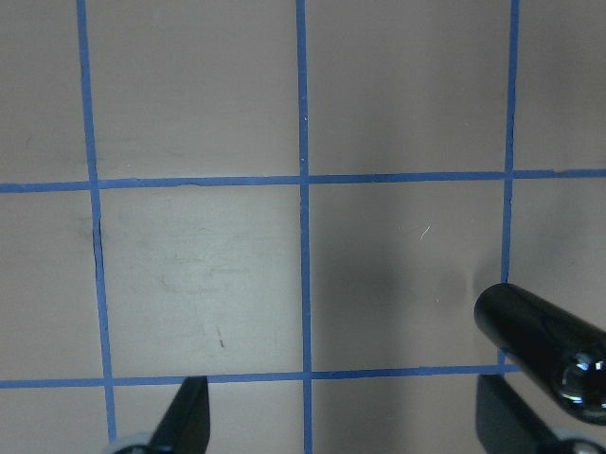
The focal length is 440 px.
Prompt: What's the z-distance of the surface at (315, 234) from the camera?
A) 82.4 cm
B) 51.7 cm
Response: B)

Prompt: What's the camera depth reading for the surface at (425, 127)?
A) 86.7 cm
B) 50.6 cm
C) 148.8 cm
Response: B)

Prompt: Depth reading at the surface at (210, 130)?
A) 49.9 cm
B) 32.9 cm
Response: A)

Prompt: how far is it the surface at (425, 127) to the surface at (210, 130)
A) 9.4 cm
B) 24.7 cm
C) 15.2 cm
Response: B)

